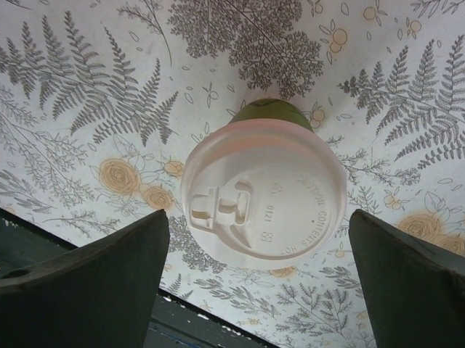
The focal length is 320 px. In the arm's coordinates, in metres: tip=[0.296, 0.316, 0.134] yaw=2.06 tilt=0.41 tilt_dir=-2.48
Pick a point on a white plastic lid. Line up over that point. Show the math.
White plastic lid: pixel (264, 184)
Spot straight below the gripper: (260, 205)
Gap right in the image: about 0.002 m
Gap up in the image: about 0.012 m
Image right, in the arm's axes = (cos(yaw), sin(yaw)) = (cos(2.06), sin(2.06)) = (-0.470, 0.883)
Image up, in the arm's axes = (-sin(yaw), cos(yaw)) = (-0.883, -0.470)
Move = gap right * image right + gap up * image up = 0.002 * (-0.470, 0.883) + 0.012 * (-0.883, -0.470) = (-0.012, -0.004) m
Goal = tip + move = (0.296, 0.316) + (-0.012, -0.004) = (0.284, 0.312) m
Length of the move = sqrt((-0.012)^2 + (-0.004)^2) = 0.013 m
Lined up already (within 0.02 m)? 0.013 < 0.02, so yes
